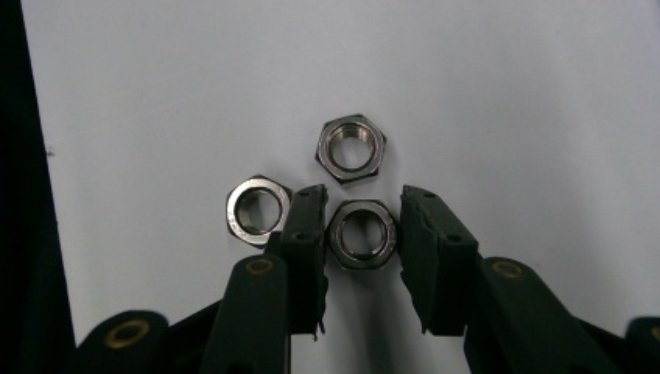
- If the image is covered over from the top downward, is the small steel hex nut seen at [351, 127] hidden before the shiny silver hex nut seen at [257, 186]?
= yes
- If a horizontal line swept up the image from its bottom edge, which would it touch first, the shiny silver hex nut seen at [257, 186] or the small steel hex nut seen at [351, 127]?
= the shiny silver hex nut
